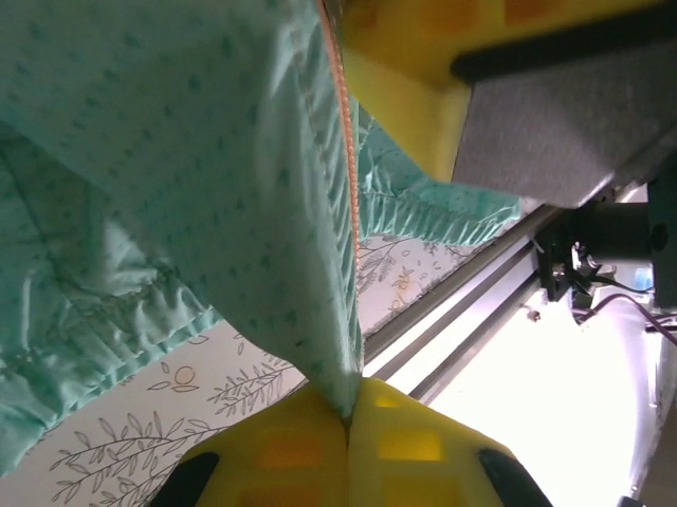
<question>From where this photo was taken, how far away is point (380, 216)? Answer in millimeters. Reply in plain English.</question>
<answer>From the viewpoint of this photo, point (380, 216) is 212 millimetres away.</answer>
<question>Hey, which is nearer the camera, point (611, 453) or point (504, 257)? Reply in plain English.</question>
<answer>In the depth comparison of point (611, 453) and point (504, 257), the closer one is point (504, 257).</answer>
<question>Can you tell me which is farther away, point (117, 208) or point (644, 210)? Reply in plain English.</question>
<answer>Between point (117, 208) and point (644, 210), the greater distance from the camera belongs to point (644, 210).</answer>
<question>depth of point (20, 214)
Answer in millimeters. Reply in plain English.</question>
<answer>Point (20, 214) has a depth from the camera of 119 millimetres.</answer>
<question>What's the z-distance of point (230, 264) from the camera? Answer in millimeters. Reply in plain English.</question>
<answer>The camera sees point (230, 264) at a depth of 68 millimetres.</answer>
<question>how far is it point (20, 214) to point (504, 257)
Answer in millimeters. Reply in plain English.</question>
<answer>The direct distance between point (20, 214) and point (504, 257) works out to 303 millimetres.</answer>
